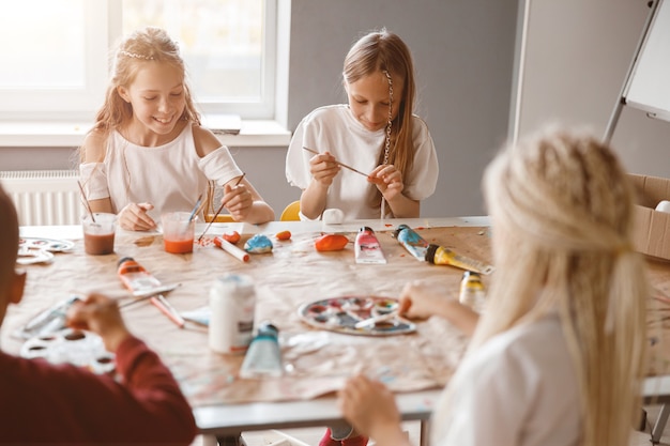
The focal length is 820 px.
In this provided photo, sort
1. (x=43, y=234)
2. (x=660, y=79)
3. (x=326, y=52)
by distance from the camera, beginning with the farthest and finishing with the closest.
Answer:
(x=326, y=52) → (x=660, y=79) → (x=43, y=234)

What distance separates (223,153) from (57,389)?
4.49 ft

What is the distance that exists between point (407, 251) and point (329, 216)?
0.90ft

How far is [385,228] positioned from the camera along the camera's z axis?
2.10m

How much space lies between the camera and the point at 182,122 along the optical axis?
2.35 m

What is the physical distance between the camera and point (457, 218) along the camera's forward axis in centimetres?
226

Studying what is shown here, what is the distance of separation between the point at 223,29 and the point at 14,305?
226 cm

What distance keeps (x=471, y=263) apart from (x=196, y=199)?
3.00 feet

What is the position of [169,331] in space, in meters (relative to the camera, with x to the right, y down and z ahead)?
(-0.28, 0.19, 1.41)

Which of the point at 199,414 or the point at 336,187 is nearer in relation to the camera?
the point at 199,414

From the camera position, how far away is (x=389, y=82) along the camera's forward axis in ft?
7.43

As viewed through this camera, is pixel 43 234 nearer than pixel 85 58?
Yes

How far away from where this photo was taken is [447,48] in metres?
3.46

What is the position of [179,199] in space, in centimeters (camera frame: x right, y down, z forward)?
(-44, -7, 234)

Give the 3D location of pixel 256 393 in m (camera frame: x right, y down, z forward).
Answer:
(-0.12, 0.25, 1.22)

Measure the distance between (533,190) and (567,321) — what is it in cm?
16

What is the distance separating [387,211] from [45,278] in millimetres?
1054

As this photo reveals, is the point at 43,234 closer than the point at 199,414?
No

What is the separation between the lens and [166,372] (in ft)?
3.72

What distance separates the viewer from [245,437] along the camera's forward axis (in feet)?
8.57

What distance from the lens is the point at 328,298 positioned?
1587mm

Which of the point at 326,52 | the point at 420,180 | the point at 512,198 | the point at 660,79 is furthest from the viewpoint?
the point at 326,52

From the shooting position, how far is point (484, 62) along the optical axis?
11.5ft
